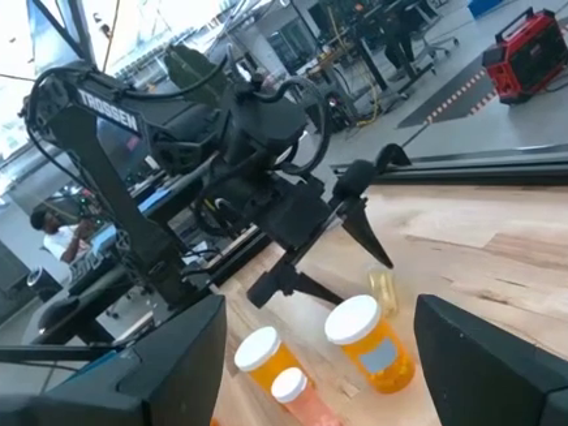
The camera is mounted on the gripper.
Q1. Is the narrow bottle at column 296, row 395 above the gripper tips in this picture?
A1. No.

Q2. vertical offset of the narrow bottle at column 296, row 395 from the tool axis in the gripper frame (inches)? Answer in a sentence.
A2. The up/down offset of the narrow bottle at column 296, row 395 from the tool axis, in the gripper frame, is 6 inches down.

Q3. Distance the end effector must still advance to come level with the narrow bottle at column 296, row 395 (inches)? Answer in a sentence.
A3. Along where the gripper points, the separation between its tips and the narrow bottle at column 296, row 395 is 6 inches.

